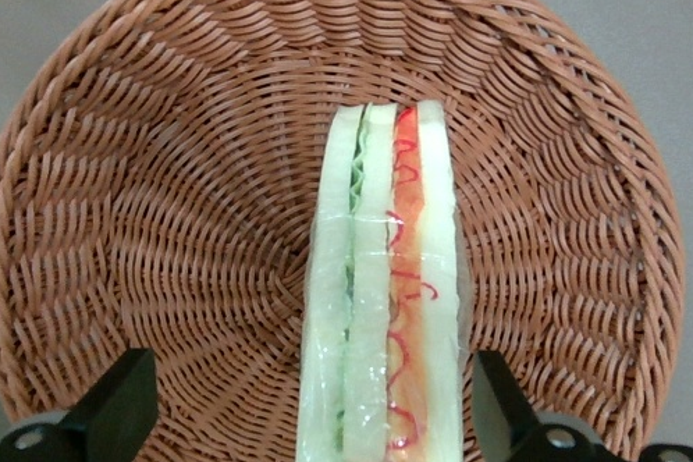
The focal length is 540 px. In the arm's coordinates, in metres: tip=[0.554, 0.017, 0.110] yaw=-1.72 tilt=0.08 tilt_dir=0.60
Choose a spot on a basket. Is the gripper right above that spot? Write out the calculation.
Basket: pixel (160, 191)
Going straight down, the gripper lands at: (319, 356)
Gap right in the picture: about -0.089 m
Gap up in the picture: about 0.039 m
Picture right, in the arm's axes = (cos(yaw), sin(yaw)) = (cos(-1.72), sin(-1.72)) = (-0.149, -0.989)
Picture up, in the arm's axes = (-sin(yaw), cos(yaw)) = (0.989, -0.149)
Move = gap right * picture right + gap up * picture up = -0.089 * (-0.149, -0.989) + 0.039 * (0.989, -0.149) = (0.052, 0.082) m
New position = tip + move = (0.554, 0.017) + (0.052, 0.082) = (0.606, 0.099) m
Distance to move = sqrt(0.052^2 + 0.082^2) = 0.097 m
Lined up (within 0.02 m)? 0.097 >= 0.02, so no
